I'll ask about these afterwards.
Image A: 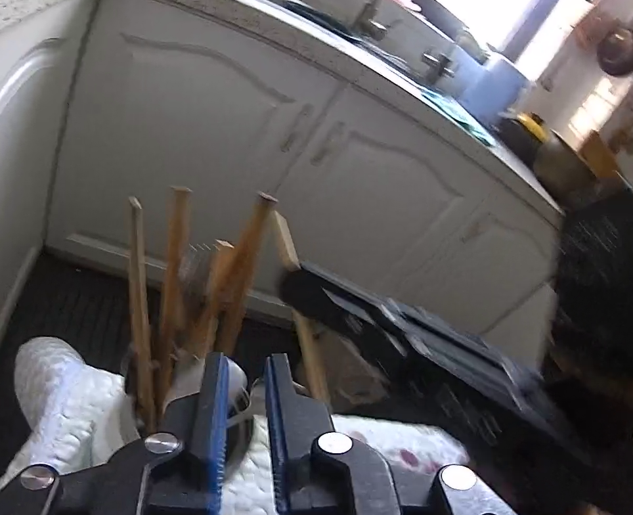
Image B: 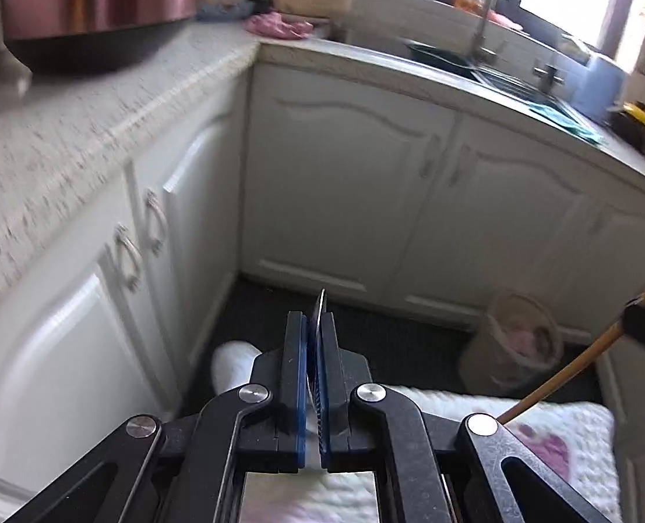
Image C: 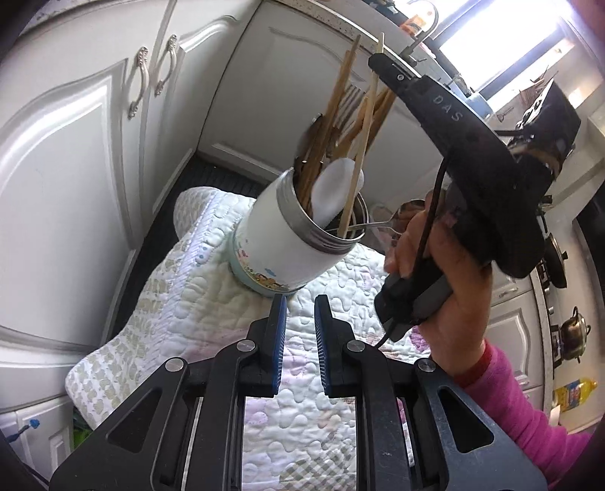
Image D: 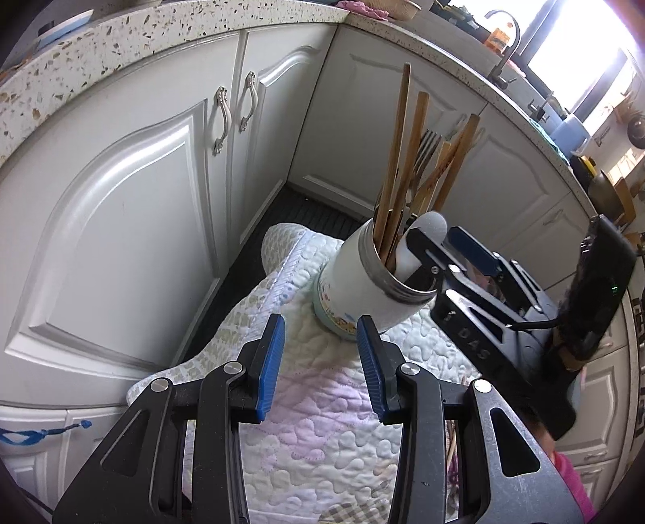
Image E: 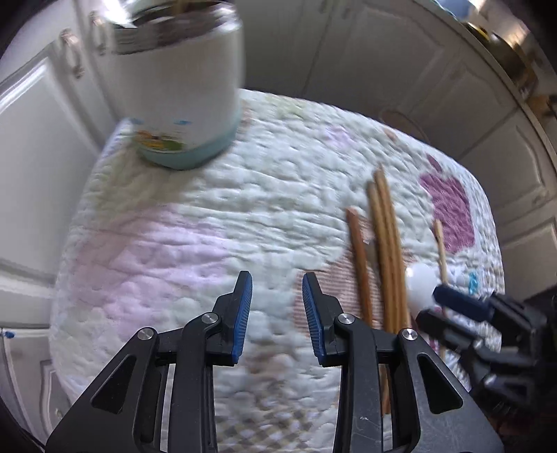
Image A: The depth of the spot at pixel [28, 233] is 66.2 centimeters.
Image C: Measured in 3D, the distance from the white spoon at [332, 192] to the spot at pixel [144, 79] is 26.9 centimeters.
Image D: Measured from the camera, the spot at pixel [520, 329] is 10.7 centimeters away.
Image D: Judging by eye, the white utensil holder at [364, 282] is 19.1 centimeters from the camera.
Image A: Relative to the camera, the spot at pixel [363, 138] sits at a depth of 76.7 centimeters.
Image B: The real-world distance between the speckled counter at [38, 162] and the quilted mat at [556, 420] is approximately 69.3 centimeters.
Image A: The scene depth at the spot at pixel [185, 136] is 71.2 centimeters.
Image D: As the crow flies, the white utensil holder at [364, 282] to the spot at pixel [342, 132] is 68.6 centimeters.
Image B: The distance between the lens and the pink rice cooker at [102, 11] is 29.3 centimeters.
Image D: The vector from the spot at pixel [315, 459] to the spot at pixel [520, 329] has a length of 22.4 centimeters.
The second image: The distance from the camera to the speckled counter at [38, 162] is 22.2 centimeters.
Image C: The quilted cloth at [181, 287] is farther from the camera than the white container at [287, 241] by 3.3 centimeters.
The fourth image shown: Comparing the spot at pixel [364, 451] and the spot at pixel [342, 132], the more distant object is the spot at pixel [342, 132].
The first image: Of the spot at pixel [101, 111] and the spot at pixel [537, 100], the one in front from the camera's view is the spot at pixel [101, 111].
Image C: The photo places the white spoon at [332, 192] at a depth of 18.7 centimeters.
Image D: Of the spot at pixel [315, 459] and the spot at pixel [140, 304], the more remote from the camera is the spot at pixel [140, 304].
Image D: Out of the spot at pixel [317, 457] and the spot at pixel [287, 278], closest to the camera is the spot at pixel [317, 457].
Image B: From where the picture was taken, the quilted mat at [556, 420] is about 41.1 centimeters away.
